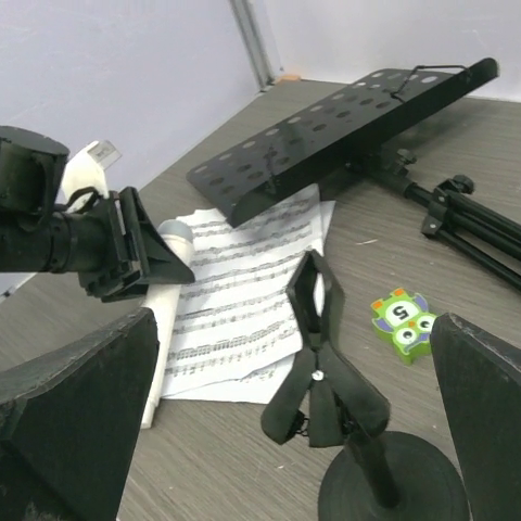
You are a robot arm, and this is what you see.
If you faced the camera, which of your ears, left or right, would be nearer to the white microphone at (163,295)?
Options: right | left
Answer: right
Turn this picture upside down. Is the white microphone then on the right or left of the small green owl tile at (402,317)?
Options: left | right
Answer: right
